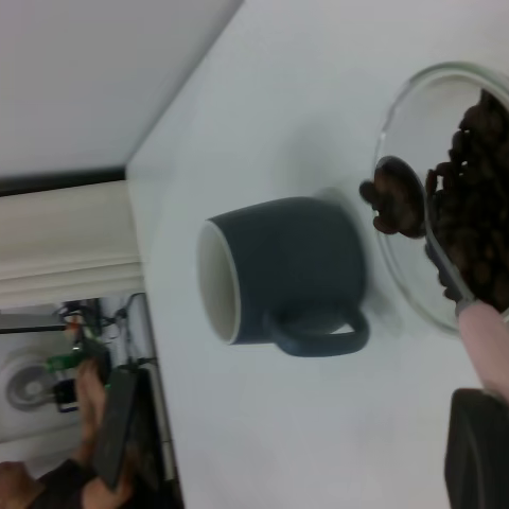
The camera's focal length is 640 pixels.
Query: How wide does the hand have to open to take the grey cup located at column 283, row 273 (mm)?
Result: 111
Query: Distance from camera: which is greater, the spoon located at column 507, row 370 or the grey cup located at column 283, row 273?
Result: grey cup
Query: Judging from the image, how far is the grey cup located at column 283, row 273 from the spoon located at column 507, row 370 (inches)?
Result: 10.0
